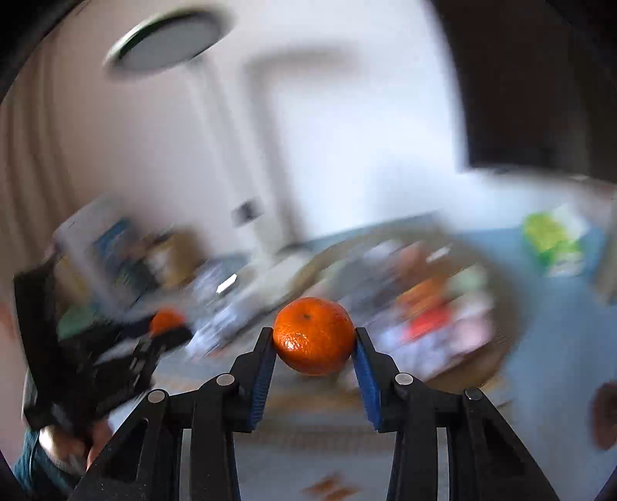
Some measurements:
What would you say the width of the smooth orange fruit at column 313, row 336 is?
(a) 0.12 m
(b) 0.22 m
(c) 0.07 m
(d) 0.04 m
d
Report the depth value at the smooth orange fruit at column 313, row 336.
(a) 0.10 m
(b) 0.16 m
a
